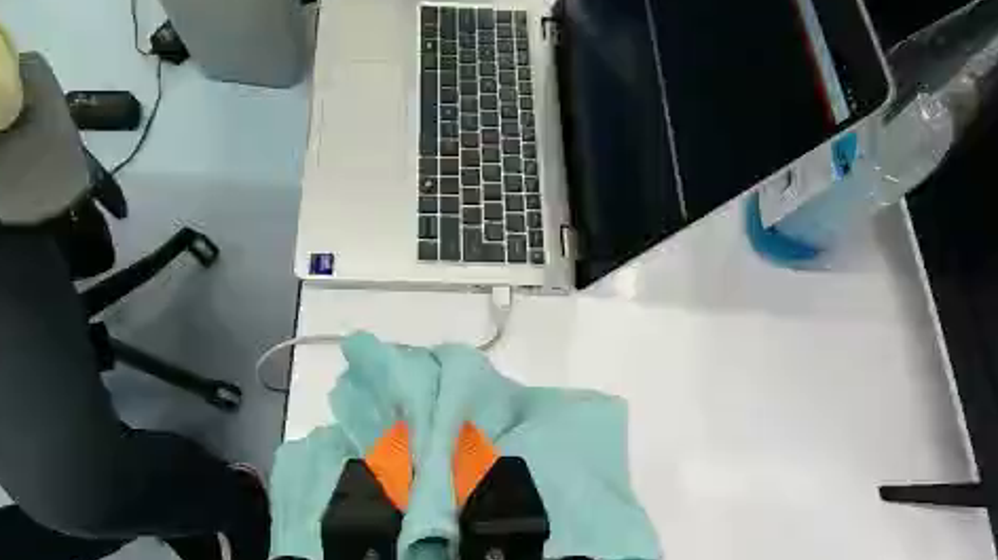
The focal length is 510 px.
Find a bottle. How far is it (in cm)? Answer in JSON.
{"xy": [946, 66], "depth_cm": 29.1}
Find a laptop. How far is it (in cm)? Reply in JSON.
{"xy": [504, 144], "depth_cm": 43.8}
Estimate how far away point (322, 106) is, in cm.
43.8
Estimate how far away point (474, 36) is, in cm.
47.5
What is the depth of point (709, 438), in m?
0.382
